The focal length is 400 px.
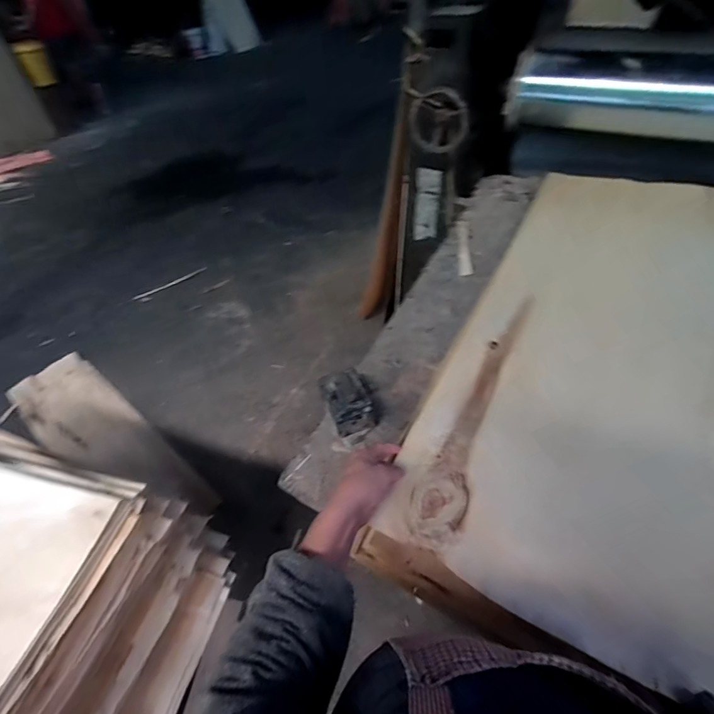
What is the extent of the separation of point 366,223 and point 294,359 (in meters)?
0.93

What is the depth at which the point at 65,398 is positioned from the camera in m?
1.73

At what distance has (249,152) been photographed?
243.2cm

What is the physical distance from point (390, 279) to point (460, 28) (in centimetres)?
84.7

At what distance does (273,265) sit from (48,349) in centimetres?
120.9

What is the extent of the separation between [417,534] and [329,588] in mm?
144

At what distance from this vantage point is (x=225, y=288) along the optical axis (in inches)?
84.94

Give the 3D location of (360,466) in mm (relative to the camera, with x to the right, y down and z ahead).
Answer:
(4, 127, 461)

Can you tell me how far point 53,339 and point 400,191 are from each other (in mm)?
1819

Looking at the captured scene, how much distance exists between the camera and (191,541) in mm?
962

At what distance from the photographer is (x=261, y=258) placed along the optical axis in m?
2.40

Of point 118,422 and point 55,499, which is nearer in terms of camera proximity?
point 55,499

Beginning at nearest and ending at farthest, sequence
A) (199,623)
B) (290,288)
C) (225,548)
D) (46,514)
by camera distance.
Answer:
(46,514) → (199,623) → (225,548) → (290,288)

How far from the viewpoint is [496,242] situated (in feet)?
3.60

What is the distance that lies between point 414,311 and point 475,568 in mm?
553

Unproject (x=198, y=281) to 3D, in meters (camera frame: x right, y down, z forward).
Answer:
(-0.892, -0.427, 2.238)

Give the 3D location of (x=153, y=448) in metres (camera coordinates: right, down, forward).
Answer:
(-0.788, 0.356, 1.543)

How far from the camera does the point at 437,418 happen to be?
61.7 centimetres

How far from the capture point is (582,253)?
1.12 meters

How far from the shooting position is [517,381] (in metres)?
0.73

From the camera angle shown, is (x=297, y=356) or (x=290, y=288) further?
(x=290, y=288)

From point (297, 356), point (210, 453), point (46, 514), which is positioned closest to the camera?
point (46, 514)

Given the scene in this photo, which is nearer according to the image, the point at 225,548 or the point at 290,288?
the point at 225,548
